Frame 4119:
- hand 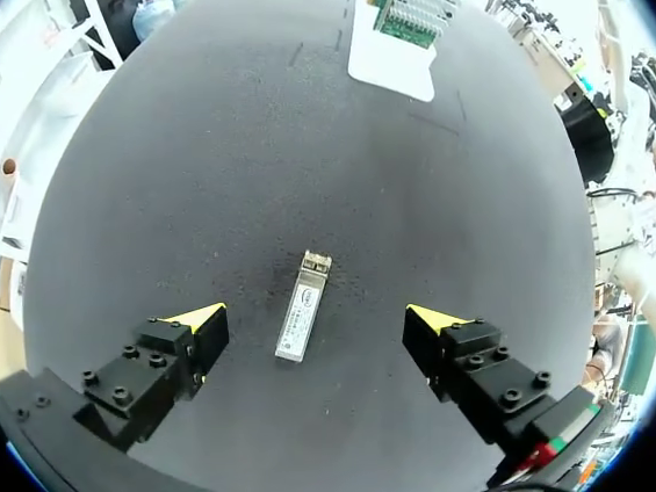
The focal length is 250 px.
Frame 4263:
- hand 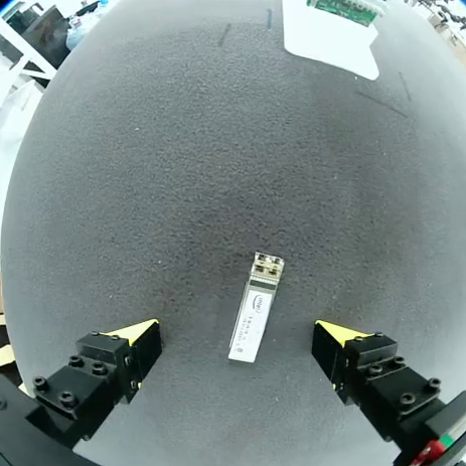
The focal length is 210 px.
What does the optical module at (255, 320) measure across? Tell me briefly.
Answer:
About 14 millimeters, judging by the image.
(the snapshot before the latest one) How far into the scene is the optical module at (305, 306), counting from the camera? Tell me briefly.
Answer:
I'd say 115 millimeters.
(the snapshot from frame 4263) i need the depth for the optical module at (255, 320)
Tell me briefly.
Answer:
Its depth is about 97 millimeters.
